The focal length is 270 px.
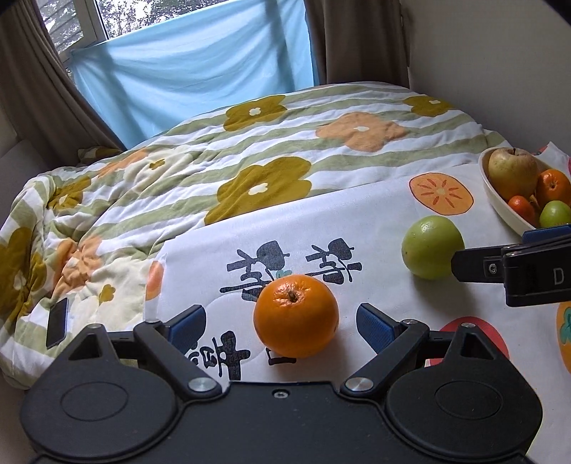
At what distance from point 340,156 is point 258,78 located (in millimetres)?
942

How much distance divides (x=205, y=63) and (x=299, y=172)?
3.333 feet

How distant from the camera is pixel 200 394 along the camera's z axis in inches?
2.27

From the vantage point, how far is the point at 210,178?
2.441 feet

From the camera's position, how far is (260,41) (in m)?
1.099

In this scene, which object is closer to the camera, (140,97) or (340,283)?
(340,283)

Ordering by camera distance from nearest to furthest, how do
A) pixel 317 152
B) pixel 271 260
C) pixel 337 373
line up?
pixel 337 373
pixel 271 260
pixel 317 152

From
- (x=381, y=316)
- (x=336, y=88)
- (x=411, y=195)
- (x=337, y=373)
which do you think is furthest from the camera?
(x=336, y=88)

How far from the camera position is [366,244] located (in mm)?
246

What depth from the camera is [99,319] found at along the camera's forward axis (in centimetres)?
46.0

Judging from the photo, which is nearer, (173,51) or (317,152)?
(317,152)

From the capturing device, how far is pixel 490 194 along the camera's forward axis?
223 mm

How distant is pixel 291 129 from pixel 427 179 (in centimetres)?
63.5

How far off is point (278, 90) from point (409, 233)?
1432 millimetres

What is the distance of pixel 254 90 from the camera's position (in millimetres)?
1288

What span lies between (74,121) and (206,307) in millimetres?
1517

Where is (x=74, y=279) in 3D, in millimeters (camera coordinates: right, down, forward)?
(-580, 89, 577)

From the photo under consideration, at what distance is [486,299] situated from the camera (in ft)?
0.590

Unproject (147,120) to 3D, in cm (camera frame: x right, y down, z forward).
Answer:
(-75.2, -71.6, 123.8)

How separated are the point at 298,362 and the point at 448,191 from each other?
0.259 metres

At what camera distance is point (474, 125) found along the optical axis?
643mm

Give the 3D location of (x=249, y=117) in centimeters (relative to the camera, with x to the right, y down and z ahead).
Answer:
(-12.2, -51.2, 96.1)

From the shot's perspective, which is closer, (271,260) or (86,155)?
(271,260)
